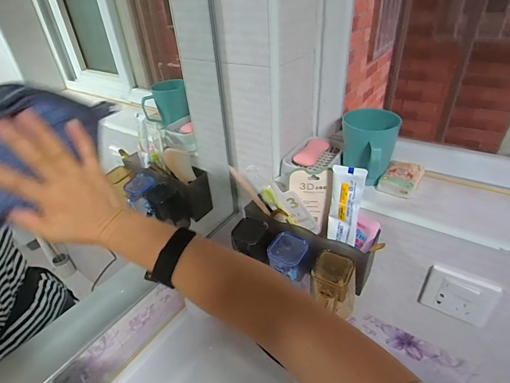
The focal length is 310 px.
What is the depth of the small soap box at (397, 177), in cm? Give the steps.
Endpoints: (384, 173), (418, 184)
Real span ≈ 6.1 cm
Span in the image = √((418 − 384)² + (184 − 173)²) = 36 px
Depth = focal length × real span ÷ span in the image = 310 × 6.1 ÷ 36 = 52.5 cm
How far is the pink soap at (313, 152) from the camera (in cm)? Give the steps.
Endpoints: (298, 165), (325, 139)
Real span ≈ 7.0 cm
Span in the image = √((325 − 298)² + (165 − 139)²) = 37 px
Depth = focal length × real span ÷ span in the image = 310 × 7.0 ÷ 37 = 58.6 cm
